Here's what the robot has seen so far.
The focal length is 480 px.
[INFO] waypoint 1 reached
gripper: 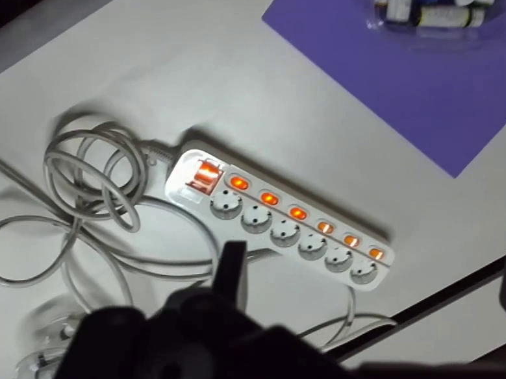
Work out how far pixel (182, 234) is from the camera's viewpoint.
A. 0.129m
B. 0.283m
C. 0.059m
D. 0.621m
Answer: D.
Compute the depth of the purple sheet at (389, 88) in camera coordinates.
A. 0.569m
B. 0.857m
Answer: A.
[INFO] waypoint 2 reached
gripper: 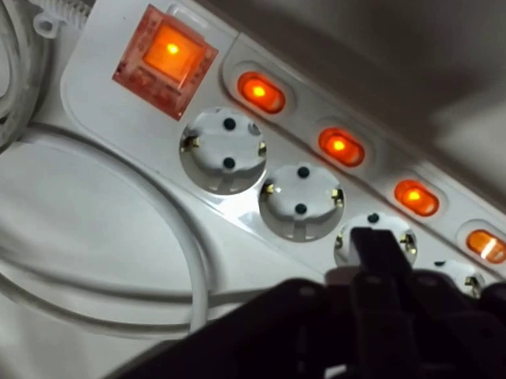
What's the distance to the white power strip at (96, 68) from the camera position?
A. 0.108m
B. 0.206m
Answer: B.
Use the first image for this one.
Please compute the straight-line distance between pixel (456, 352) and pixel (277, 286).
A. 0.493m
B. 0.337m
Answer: B.
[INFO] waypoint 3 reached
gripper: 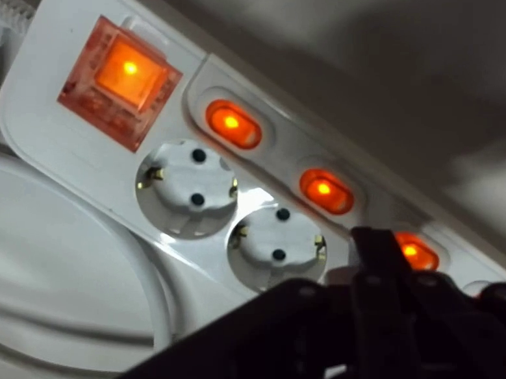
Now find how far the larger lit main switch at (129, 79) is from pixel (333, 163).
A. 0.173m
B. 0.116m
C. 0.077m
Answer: C.
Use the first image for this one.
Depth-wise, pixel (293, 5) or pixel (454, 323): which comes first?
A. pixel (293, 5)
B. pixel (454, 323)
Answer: A.
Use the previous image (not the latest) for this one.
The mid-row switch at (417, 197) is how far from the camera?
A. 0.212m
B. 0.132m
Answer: A.
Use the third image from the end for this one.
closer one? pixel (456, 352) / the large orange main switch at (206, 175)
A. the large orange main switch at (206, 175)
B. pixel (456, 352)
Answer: A.
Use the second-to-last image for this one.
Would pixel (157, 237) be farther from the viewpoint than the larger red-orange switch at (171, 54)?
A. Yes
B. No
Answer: A.
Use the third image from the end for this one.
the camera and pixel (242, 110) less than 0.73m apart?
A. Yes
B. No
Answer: A.
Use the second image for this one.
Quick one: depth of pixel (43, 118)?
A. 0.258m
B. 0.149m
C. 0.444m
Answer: A.
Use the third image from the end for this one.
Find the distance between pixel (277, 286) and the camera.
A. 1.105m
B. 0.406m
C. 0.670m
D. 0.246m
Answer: C.
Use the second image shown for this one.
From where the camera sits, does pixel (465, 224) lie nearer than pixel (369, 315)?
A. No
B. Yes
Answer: A.
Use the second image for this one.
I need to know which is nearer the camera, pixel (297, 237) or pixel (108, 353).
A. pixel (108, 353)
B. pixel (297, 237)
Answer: B.
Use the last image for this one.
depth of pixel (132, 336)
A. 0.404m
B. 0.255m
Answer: B.
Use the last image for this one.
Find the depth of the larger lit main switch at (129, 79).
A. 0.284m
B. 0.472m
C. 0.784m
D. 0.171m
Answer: D.
